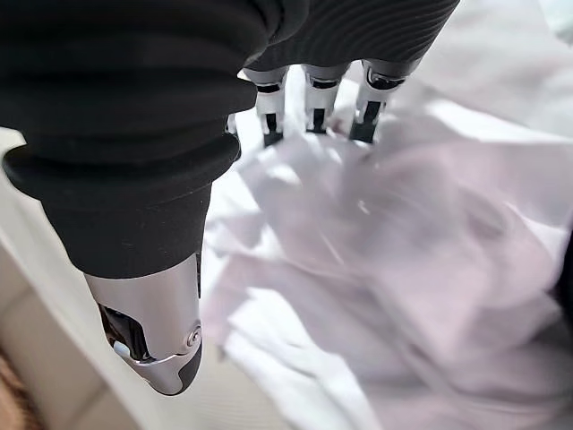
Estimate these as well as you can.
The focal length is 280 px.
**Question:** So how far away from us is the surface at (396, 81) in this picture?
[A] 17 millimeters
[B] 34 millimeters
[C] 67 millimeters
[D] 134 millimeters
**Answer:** D

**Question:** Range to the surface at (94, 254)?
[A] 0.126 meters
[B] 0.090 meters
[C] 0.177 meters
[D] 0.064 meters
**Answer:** D

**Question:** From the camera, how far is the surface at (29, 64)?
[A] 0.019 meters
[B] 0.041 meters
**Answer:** B

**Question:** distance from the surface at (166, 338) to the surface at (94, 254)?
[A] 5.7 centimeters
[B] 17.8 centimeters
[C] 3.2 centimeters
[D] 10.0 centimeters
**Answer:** C

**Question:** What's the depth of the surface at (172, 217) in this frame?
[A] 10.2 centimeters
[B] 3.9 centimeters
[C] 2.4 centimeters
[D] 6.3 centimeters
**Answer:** D

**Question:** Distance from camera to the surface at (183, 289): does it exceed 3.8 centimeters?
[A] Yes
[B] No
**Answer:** A

